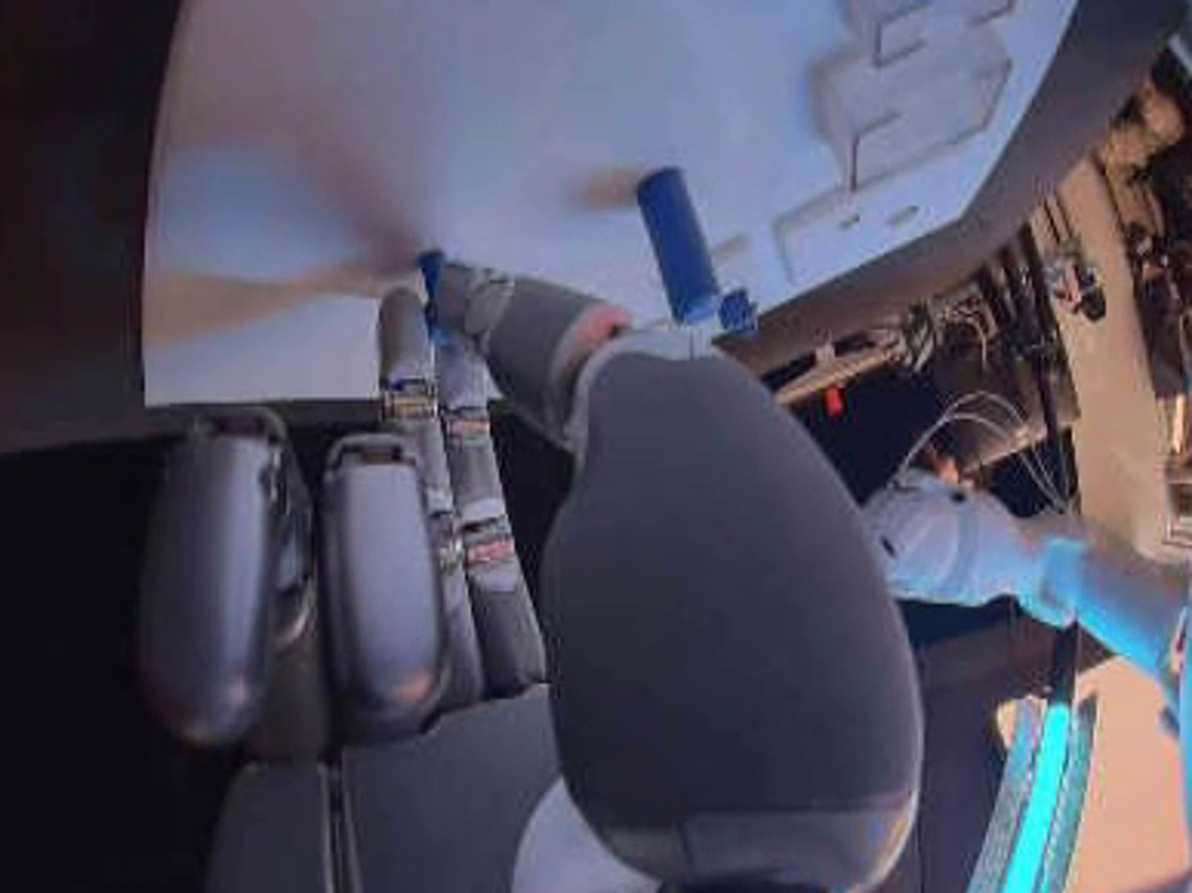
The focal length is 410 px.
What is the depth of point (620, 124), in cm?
10.9
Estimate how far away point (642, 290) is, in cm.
22.1
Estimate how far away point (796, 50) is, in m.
0.09
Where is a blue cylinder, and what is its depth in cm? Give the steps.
Pixel: (679, 244)
Opposite edges: (656, 171), (701, 318)
Apparent size = sqrt((701 - 656)**2 + (318 - 171)**2) = 154 px
Real size ~ 4.2 cm
Distance from the camera = focal length * real size / apparent size = 410 * 4.2 / 154 = 11.2 cm
